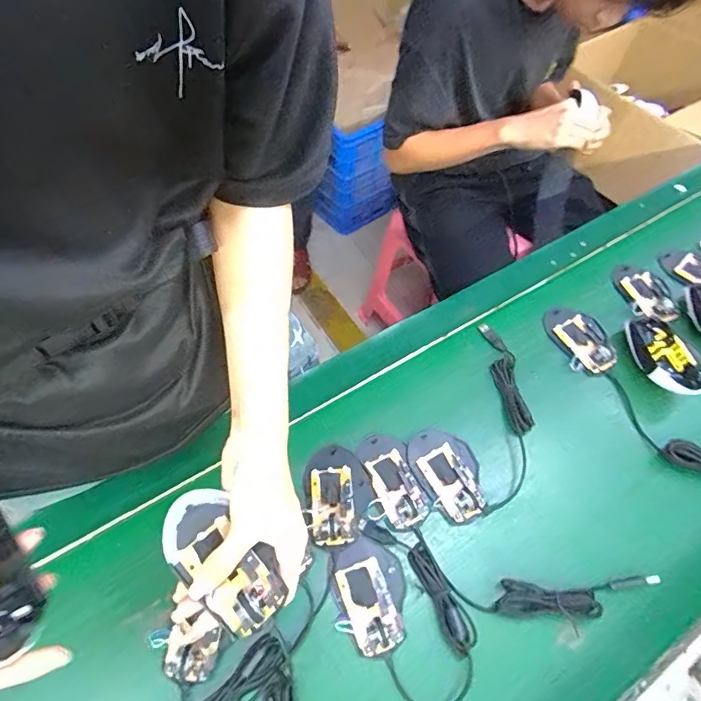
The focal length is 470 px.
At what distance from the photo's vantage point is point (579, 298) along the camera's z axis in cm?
67.3

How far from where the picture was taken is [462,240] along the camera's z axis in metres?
1.030

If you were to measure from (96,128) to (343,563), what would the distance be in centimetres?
43.0

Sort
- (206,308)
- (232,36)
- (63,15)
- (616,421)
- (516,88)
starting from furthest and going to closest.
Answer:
1. (516,88)
2. (616,421)
3. (206,308)
4. (232,36)
5. (63,15)

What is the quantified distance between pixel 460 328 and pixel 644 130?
2.556 ft

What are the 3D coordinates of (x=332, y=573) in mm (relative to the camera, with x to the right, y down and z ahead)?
(-18, 228, 479)

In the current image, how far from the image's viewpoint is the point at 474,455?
21.48 inches

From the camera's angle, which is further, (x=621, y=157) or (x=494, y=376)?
(x=621, y=157)

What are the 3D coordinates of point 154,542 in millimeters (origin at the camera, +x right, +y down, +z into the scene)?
(-209, 205, 499)

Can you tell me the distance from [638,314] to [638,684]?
17.27 inches

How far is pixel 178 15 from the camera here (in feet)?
0.706

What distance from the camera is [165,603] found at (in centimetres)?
46.7

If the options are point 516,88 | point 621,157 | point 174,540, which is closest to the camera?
point 174,540

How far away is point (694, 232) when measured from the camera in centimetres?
74.2

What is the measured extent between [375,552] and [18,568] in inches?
12.44

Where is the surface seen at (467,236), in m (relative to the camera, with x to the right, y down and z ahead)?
(0.259, -0.253, 1.036)

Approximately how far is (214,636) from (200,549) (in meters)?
0.145

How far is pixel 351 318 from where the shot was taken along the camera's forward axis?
154.6 centimetres

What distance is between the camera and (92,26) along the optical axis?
0.639 ft

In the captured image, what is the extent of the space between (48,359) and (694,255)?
82.8 cm

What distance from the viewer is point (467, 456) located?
543 millimetres

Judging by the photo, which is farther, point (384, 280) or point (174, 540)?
point (384, 280)

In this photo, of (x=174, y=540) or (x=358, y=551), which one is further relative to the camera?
(x=358, y=551)
